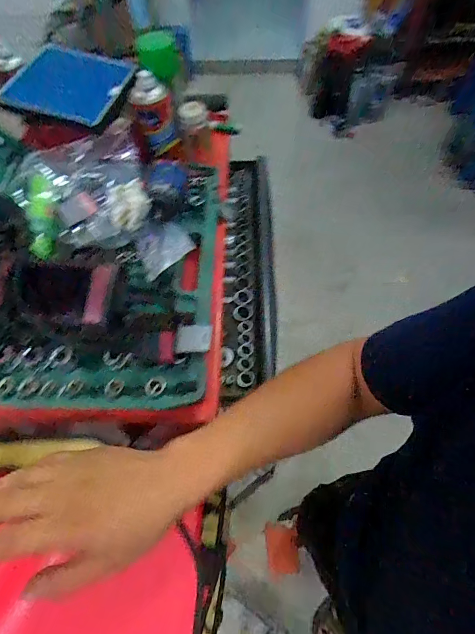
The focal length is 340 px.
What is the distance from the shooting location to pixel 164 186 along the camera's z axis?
543 millimetres

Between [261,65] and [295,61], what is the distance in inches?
3.39

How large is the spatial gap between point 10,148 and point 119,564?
66.7 centimetres

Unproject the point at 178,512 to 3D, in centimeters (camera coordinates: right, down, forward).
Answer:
(-4.8, 15.9, 27.4)

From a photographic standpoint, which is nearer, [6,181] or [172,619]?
[172,619]

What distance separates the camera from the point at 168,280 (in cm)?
51.9

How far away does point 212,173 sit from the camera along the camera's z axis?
634mm

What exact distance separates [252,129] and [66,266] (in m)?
0.795

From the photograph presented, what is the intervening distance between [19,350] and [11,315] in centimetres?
5.1

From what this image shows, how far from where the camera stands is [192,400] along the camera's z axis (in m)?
0.443

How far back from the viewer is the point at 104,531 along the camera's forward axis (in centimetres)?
24.7

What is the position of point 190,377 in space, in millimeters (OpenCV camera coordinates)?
(-62, 81, 451)

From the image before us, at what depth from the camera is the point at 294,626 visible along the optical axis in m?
1.068

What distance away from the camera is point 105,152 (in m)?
0.581

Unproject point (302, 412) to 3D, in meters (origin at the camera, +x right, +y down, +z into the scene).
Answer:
(0.065, 0.096, 0.341)

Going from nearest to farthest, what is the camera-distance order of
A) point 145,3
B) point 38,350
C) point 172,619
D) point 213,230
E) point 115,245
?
point 172,619 < point 38,350 < point 115,245 < point 213,230 < point 145,3

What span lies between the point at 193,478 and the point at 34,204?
0.495m

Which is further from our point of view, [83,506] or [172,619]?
[172,619]

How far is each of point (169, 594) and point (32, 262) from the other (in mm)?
480

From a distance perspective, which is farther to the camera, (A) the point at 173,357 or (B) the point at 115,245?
(B) the point at 115,245

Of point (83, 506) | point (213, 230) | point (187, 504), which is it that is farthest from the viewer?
point (213, 230)

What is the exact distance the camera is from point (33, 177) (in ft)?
1.828

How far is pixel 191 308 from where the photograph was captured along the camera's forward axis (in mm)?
513
